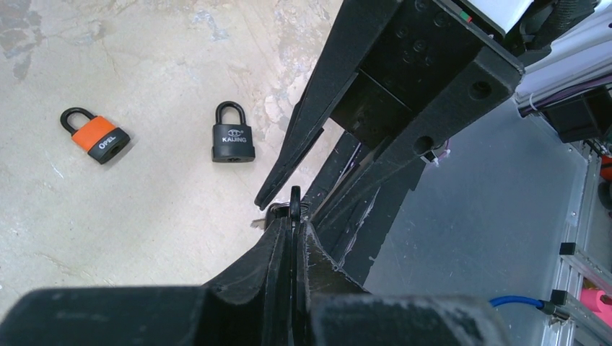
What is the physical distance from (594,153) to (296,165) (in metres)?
1.021

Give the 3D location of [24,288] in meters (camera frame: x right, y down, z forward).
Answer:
(-0.299, 0.118, 0.321)

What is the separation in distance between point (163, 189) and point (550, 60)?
777 millimetres

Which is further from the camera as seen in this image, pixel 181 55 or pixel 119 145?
pixel 181 55

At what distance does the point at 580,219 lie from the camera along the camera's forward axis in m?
0.733

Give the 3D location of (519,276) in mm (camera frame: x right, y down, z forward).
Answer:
(415, 200, 608)

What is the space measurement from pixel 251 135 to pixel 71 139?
215 mm

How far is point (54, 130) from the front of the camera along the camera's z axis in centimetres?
36.1

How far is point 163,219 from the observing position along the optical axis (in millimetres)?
387

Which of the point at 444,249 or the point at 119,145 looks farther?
the point at 444,249

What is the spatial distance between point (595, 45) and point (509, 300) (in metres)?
0.506

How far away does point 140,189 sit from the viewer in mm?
384

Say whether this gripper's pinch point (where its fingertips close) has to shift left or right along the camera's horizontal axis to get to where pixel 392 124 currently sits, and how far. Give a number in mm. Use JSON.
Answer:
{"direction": "right", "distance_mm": 51}

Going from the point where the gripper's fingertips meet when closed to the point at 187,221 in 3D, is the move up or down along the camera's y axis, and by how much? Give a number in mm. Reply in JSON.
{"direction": "down", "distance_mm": 35}

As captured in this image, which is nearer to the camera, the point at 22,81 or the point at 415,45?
the point at 415,45

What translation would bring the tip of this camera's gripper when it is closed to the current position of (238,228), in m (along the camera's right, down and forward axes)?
(-0.090, 0.048, 0.273)

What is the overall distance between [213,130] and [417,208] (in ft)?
1.184

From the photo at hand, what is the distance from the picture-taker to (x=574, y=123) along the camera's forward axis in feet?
2.372

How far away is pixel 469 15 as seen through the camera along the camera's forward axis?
0.129 meters

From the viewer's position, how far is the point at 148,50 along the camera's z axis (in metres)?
0.425

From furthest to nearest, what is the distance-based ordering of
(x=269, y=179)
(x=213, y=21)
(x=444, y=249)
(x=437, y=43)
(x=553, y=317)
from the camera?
(x=553, y=317)
(x=444, y=249)
(x=213, y=21)
(x=269, y=179)
(x=437, y=43)

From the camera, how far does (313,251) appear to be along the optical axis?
0.327ft

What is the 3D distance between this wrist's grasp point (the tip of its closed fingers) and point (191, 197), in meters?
0.298

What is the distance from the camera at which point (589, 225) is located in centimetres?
74.3

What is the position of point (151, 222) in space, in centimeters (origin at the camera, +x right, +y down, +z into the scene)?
(-19.7, 5.8, 38.1)

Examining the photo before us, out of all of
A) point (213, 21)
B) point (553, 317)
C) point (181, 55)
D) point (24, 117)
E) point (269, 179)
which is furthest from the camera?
point (553, 317)

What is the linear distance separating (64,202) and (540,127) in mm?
942
